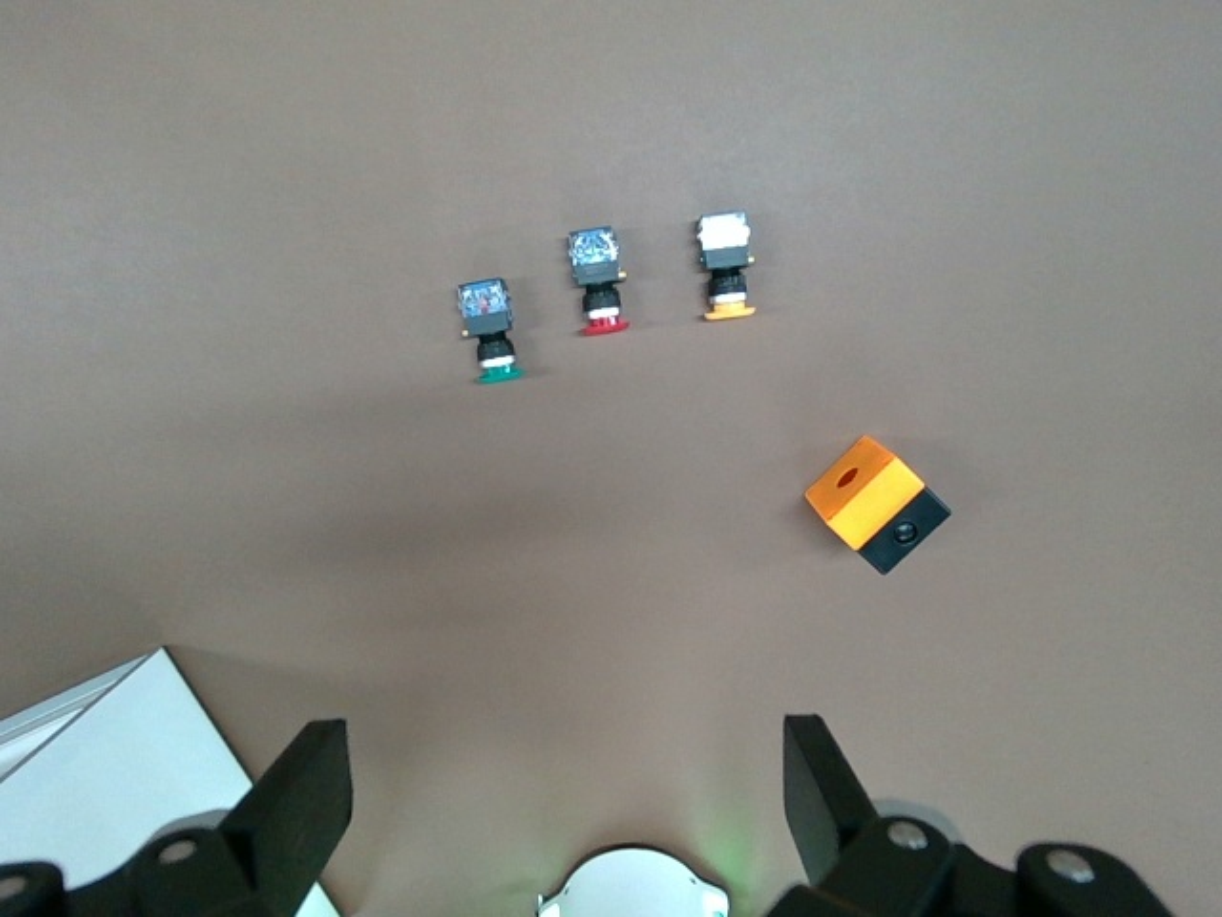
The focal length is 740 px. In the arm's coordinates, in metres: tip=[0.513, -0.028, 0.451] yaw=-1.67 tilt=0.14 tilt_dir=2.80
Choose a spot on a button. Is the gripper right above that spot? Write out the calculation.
Button: at (491, 331)
Going straight down, the gripper lands at: (614, 397)
Gap right in the picture ≈ -0.091 m
Gap up in the picture ≈ 0.056 m
Picture right, in the arm's axes = (cos(yaw), sin(yaw)) = (cos(-1.67), sin(-1.67)) = (-0.099, -0.995)
Picture up, in the arm's axes = (-sin(yaw), cos(yaw)) = (0.995, -0.099)
Move = gap right × picture right + gap up × picture up = -0.091 × (-0.099, -0.995) + 0.056 × (0.995, -0.099) = (0.065, 0.085) m
New position = tip + move = (0.513, -0.028) + (0.065, 0.085) = (0.578, 0.057) m
Length of the move = √(0.065² + 0.085²) = 0.107 m
Lined up (within 0.02 m)? 0.107 ≥ 0.02, so no
